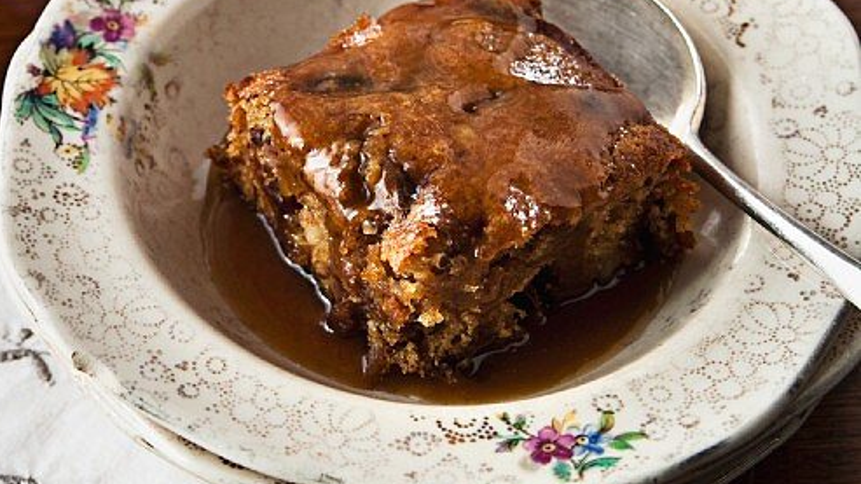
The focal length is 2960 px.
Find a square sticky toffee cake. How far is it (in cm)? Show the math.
Position in the image: (456, 175)
Endpoints: (213, 156), (694, 191)
Apparent size = √((694 − 213)² + (191 − 156)²) = 482 px
Actual size ≈ 10.6 cm
Distance = focal length × actual size / apparent size = 2960 × 10.6 / 482 = 65.1 cm
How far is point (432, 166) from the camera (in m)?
0.644
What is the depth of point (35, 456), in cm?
67.6
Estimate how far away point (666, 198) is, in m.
0.659
